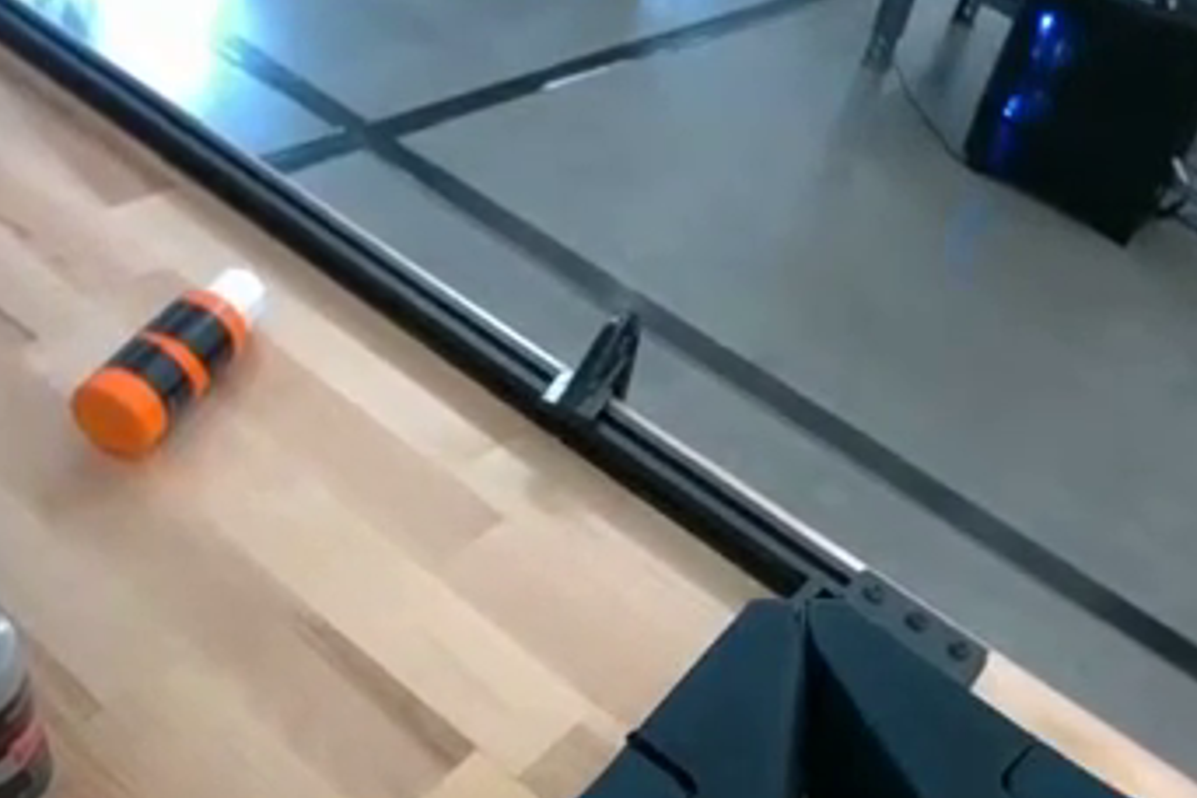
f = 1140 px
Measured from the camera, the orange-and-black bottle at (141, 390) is 441 mm away.
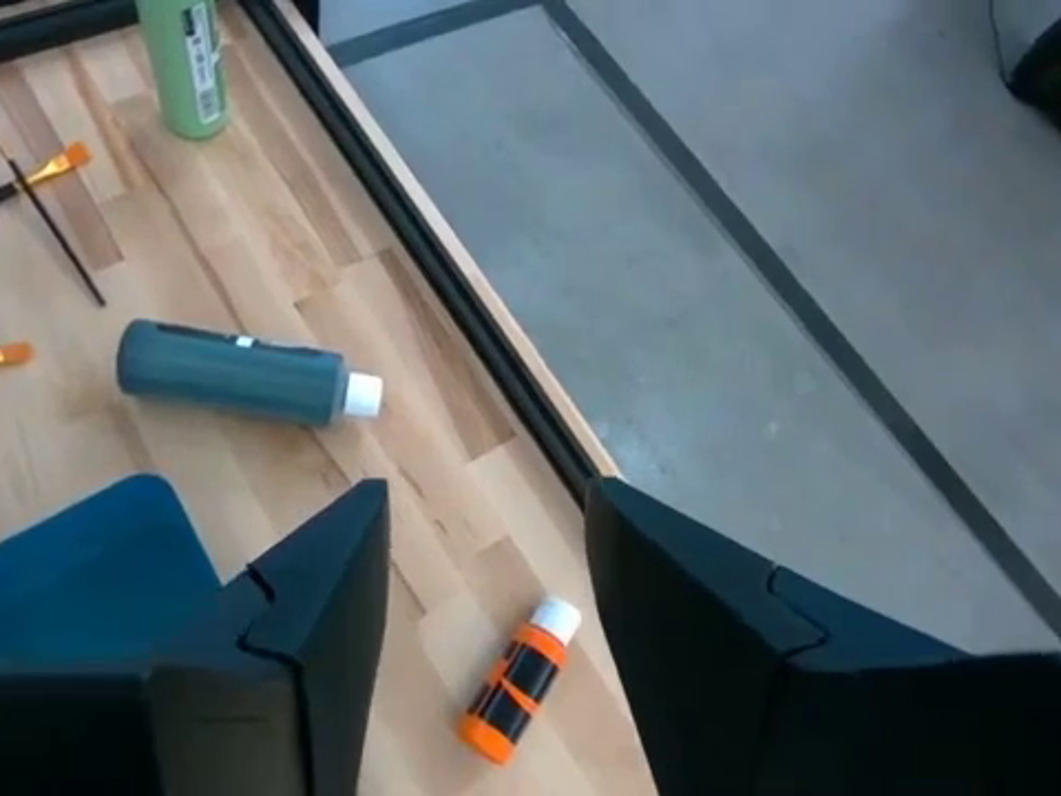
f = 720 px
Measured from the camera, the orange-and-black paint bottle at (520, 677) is 418 mm away.
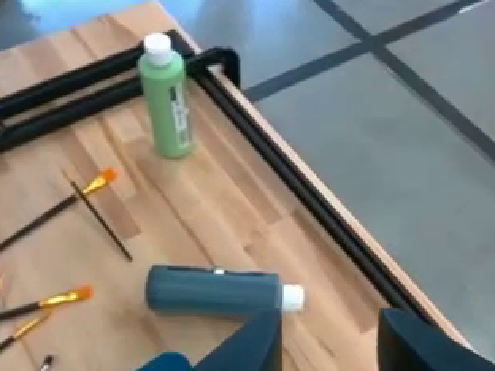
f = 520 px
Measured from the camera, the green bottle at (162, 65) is 563 mm away.
